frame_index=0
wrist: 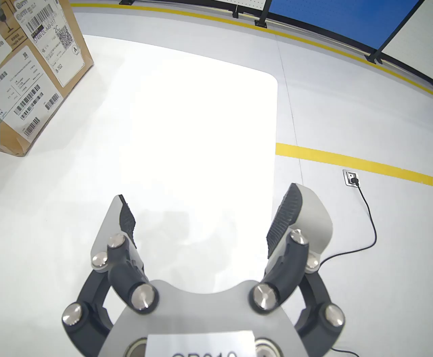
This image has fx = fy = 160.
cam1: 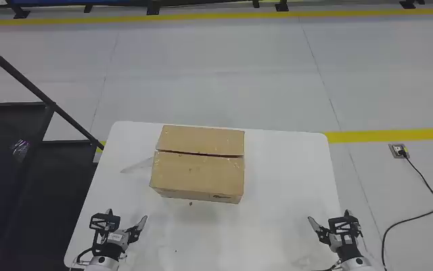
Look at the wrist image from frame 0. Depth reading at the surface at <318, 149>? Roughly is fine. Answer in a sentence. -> The range from the camera to the surface at <318, 149> is 106cm.
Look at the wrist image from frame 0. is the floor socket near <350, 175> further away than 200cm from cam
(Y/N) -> N
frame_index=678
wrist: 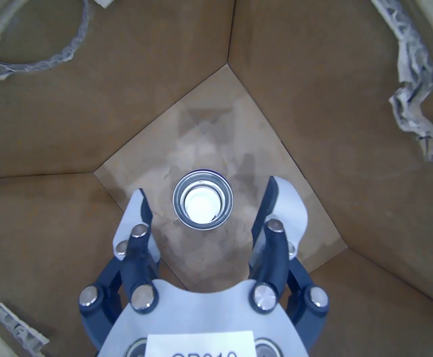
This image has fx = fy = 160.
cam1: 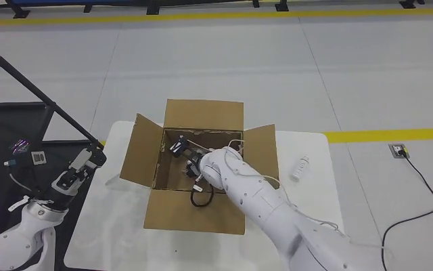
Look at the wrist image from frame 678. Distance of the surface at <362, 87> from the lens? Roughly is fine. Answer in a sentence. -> The surface at <362, 87> appears at a camera distance of 7cm.
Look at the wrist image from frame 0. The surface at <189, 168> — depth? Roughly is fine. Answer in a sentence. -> The image puts the surface at <189, 168> at a depth of 25cm.
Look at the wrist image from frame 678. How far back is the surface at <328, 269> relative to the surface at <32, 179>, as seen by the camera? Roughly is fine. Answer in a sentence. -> The range offset of the surface at <328, 269> beyond the surface at <32, 179> is 7cm.
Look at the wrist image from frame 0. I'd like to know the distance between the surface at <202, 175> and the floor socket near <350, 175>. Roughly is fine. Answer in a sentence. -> The distance separating the surface at <202, 175> and the floor socket near <350, 175> is roughly 118cm.
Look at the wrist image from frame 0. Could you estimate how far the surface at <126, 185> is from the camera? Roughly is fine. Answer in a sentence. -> The camera's distance to the surface at <126, 185> comes out to 23cm.
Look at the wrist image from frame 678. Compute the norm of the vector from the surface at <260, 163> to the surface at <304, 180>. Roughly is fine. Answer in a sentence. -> In the real scene, the surface at <260, 163> and the surface at <304, 180> are separated by 6cm, point to point.
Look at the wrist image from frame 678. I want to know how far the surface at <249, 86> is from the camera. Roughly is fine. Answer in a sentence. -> Judging by eye, the surface at <249, 86> is 18cm from the camera.
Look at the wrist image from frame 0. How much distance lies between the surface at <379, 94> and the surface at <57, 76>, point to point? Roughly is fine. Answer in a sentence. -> As the crow flies, the surface at <379, 94> to the surface at <57, 76> is 232cm.
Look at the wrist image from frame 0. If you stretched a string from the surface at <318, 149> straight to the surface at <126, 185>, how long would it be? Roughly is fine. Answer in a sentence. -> Taking depth into account, the surface at <318, 149> and the surface at <126, 185> are 120cm apart.
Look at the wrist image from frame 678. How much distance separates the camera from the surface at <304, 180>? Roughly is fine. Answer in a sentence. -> The camera is separated from the surface at <304, 180> by 20cm.
